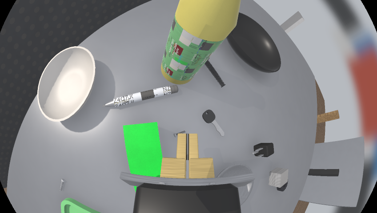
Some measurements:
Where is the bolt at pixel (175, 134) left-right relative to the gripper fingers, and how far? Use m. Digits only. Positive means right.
-0.016
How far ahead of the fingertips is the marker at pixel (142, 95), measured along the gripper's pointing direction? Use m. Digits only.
0.063
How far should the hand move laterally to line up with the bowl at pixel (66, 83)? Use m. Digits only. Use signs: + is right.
-0.196
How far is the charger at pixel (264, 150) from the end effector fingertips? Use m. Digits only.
0.161
